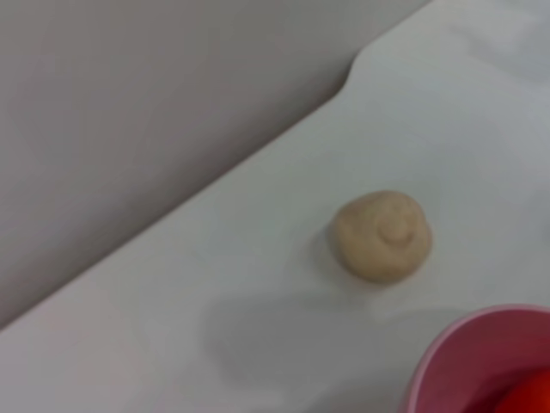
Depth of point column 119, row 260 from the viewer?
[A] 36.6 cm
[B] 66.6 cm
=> A
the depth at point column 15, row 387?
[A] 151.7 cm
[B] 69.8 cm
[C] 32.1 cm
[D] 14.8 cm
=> C
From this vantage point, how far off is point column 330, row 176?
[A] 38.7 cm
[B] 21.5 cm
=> A
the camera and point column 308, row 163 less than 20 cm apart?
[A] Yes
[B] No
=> B
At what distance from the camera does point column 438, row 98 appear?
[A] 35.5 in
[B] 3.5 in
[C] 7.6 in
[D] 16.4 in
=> D
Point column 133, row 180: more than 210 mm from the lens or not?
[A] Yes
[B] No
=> A
